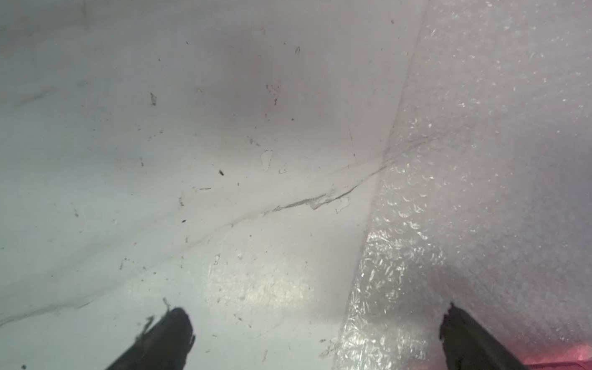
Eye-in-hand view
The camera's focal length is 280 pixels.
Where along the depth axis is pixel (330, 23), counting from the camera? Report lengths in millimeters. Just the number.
158
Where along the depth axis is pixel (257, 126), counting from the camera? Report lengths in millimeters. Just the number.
163
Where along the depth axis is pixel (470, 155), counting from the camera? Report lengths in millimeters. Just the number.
186
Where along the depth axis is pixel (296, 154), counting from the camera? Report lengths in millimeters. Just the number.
169
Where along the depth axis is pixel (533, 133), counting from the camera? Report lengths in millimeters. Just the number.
191
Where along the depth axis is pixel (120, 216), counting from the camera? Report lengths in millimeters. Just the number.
161
